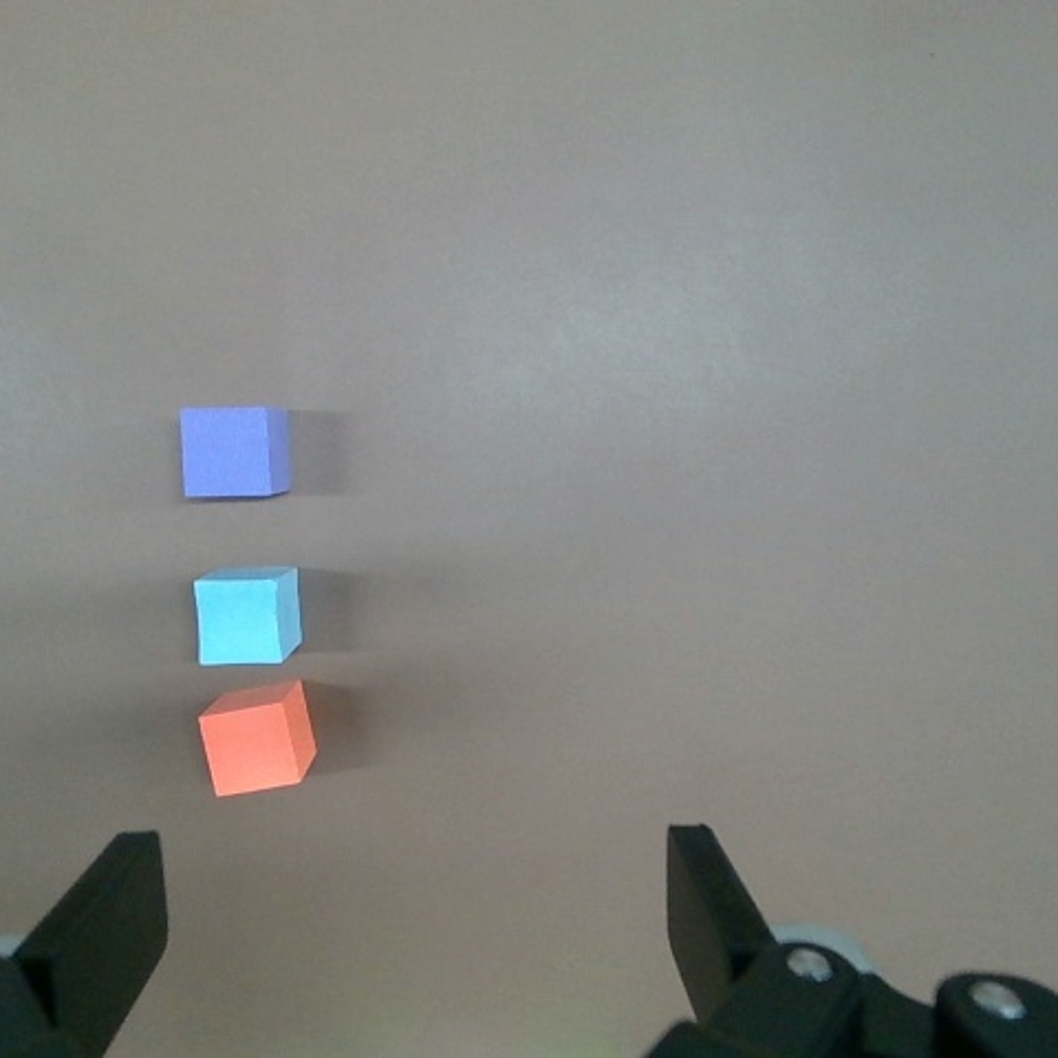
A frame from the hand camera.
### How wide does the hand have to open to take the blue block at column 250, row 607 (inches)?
In reality, the blue block at column 250, row 607 is 2.8 in wide.

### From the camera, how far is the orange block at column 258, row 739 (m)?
In camera coordinates, the orange block at column 258, row 739 has a depth of 0.599 m.

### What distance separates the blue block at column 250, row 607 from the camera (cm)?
Measured from the camera, the blue block at column 250, row 607 is 58.7 cm away.

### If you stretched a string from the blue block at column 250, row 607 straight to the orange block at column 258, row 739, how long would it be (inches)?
Between the blue block at column 250, row 607 and the orange block at column 258, row 739, the distance is 3.7 in.

